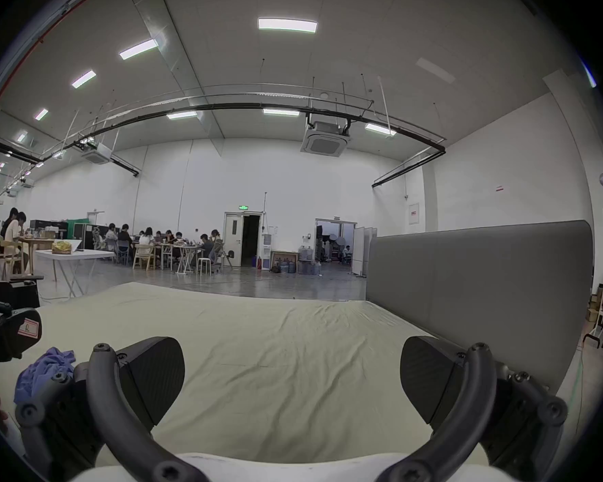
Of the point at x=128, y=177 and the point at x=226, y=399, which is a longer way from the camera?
the point at x=128, y=177
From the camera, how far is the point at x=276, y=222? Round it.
751 centimetres
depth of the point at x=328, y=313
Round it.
108 centimetres
